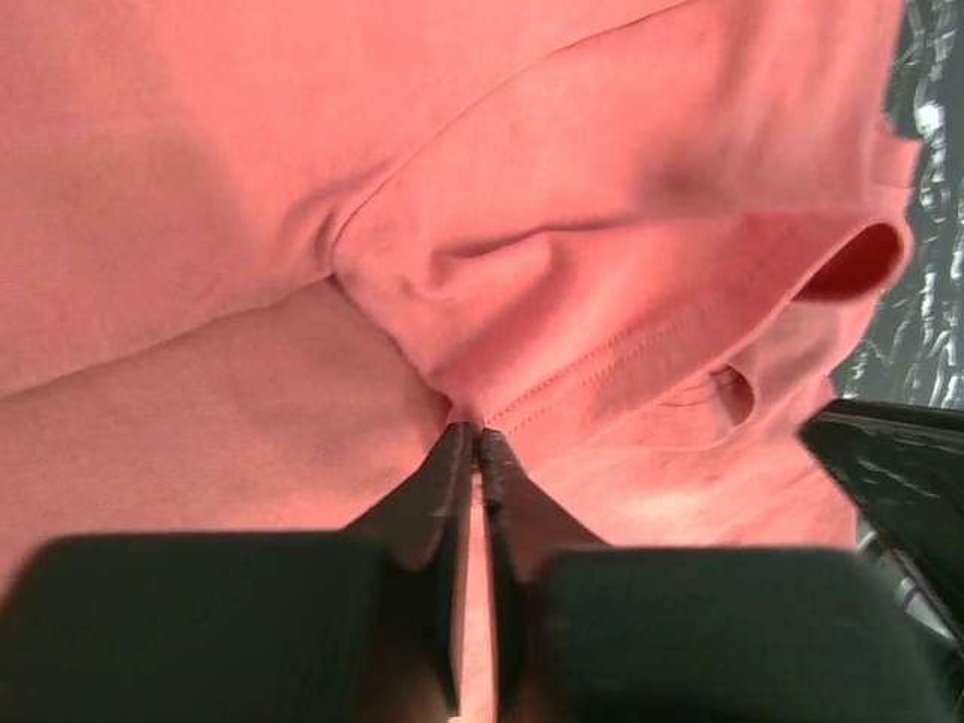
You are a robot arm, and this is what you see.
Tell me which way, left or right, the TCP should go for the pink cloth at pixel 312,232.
left

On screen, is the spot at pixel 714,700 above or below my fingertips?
below

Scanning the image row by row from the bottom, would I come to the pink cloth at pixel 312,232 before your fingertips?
no

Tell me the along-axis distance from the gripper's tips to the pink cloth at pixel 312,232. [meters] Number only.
0.015

